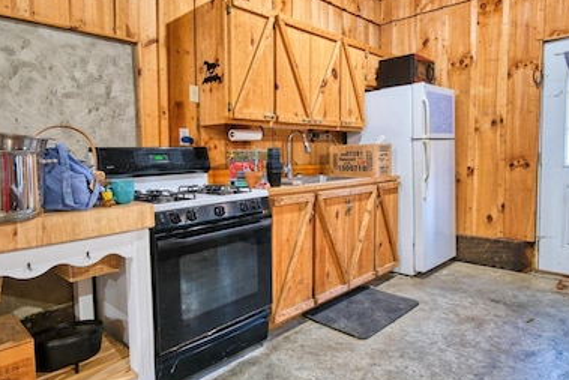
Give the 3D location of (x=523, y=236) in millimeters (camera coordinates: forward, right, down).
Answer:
(4096, 2360, 458)

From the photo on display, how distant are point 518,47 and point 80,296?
445 cm

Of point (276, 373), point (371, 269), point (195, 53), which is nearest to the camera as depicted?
point (276, 373)

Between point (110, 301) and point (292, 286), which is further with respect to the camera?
point (292, 286)

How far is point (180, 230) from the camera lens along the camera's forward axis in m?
1.92

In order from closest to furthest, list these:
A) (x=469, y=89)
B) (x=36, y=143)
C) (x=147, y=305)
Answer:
(x=36, y=143), (x=147, y=305), (x=469, y=89)

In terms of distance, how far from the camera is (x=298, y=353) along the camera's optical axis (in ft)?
8.01

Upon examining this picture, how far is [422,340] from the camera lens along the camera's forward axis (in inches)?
104

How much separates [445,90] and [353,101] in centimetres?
103

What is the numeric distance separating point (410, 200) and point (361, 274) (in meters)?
0.93

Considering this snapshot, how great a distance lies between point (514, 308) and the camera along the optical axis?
3.20 m

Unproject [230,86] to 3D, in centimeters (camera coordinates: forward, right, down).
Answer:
(253, -37, -70)

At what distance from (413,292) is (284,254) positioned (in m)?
1.48

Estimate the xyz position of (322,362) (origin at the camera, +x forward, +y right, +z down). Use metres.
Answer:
(2.35, 0.21, 1.03)

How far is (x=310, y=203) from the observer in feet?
9.18

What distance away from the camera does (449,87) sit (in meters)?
4.42

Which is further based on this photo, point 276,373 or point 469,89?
point 469,89

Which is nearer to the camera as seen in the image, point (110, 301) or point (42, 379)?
point (42, 379)

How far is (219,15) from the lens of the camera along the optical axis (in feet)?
8.21

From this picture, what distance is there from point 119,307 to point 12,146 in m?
0.99

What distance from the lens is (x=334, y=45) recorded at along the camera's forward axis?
3476 millimetres

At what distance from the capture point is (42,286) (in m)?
2.09

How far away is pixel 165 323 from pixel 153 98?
1.50 meters
